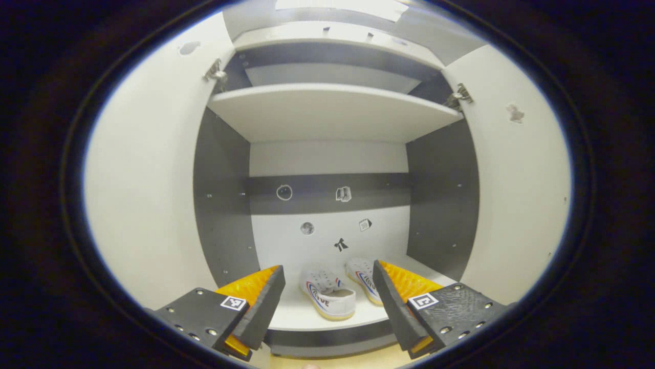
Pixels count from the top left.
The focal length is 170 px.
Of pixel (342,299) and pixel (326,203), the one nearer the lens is pixel (342,299).
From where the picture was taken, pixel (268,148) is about 355 millimetres away.
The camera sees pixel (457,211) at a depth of 258 millimetres.
